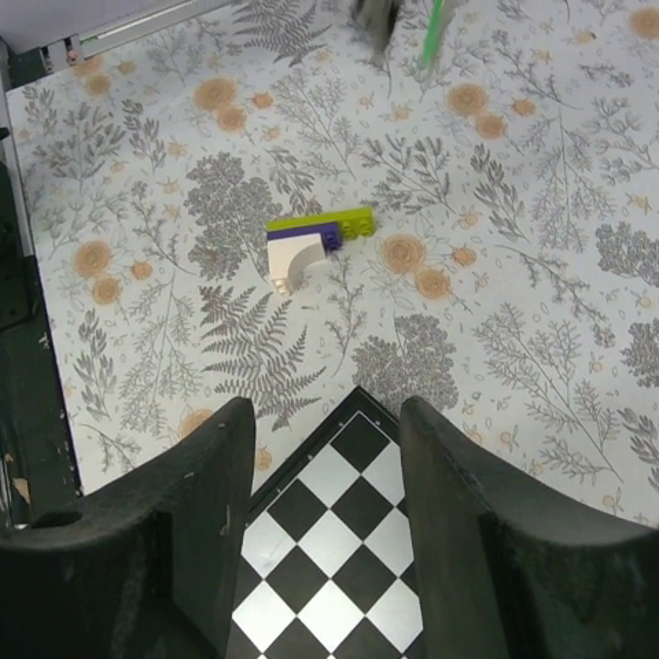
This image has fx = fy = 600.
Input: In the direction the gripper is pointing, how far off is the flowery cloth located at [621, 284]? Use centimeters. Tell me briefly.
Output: About 27.8 cm along the axis.
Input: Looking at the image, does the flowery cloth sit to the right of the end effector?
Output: Yep.
